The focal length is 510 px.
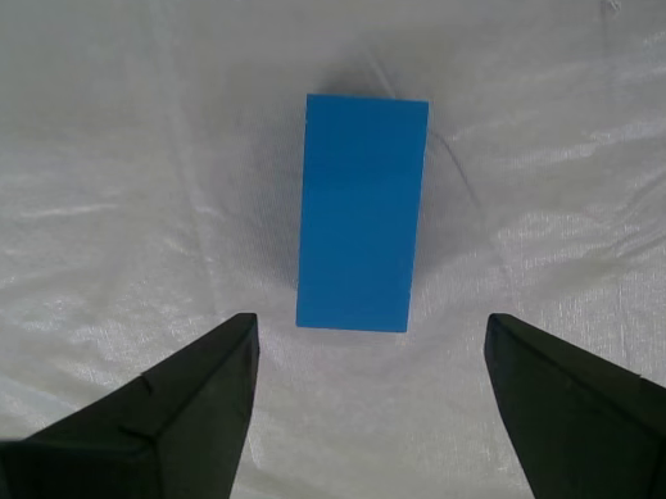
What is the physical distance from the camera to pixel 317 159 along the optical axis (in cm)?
16.4

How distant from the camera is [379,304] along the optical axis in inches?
6.87

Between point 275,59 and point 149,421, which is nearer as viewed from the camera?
point 149,421

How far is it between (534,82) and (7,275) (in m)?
0.228

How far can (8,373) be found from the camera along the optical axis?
21.8 cm

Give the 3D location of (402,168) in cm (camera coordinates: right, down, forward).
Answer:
(2.3, -2.6, 16.5)

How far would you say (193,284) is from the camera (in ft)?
0.688

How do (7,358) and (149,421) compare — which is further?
(7,358)

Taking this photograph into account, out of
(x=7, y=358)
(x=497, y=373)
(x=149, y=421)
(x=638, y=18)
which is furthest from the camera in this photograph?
(x=7, y=358)

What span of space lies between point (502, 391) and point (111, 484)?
0.073m

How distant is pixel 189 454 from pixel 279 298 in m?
0.148

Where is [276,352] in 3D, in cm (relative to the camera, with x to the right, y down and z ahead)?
(-2.5, 4.5, 21.8)

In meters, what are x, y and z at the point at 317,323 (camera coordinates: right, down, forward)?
(-0.005, 0.026, 0.175)

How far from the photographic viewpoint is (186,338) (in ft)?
0.706

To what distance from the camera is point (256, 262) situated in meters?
0.208

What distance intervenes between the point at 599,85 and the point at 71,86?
204mm

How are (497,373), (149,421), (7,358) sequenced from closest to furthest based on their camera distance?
(149,421)
(497,373)
(7,358)

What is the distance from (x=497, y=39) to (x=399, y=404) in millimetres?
156

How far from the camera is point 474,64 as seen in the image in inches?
7.56

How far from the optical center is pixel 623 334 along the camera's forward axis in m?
0.218

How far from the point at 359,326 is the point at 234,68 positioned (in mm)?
108

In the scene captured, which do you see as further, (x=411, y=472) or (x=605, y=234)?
(x=411, y=472)

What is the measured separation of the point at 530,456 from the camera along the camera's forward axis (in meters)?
0.086
